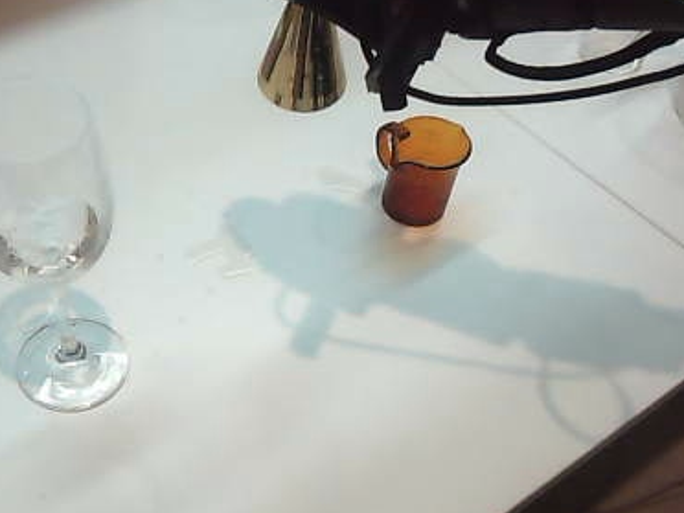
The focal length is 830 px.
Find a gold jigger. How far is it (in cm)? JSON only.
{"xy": [302, 72], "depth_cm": 46.0}
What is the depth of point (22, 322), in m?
0.58
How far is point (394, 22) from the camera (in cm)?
37.1
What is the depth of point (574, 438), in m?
0.54
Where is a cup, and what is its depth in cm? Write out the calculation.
Position in the image: (425, 149)
Edge pixels: (424, 116), (424, 225)
Size in pixels = 225 - 116 = 109 px
True size ~ 8.0 cm
Distance = focal length * true size / size in pixels = 830 * 8.0 / 109 = 60.9 cm
